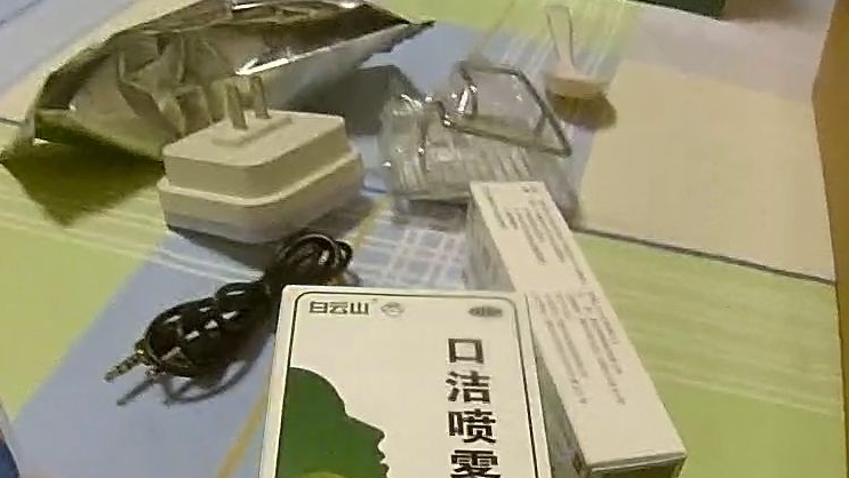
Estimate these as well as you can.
Which side of the frame should the arm head for if it wants to avoid the white plug adapter: left or right?
Answer: Right
Trimming one side off the image so that the white plug adapter stays in, which side goes, the right or left?
Answer: Right
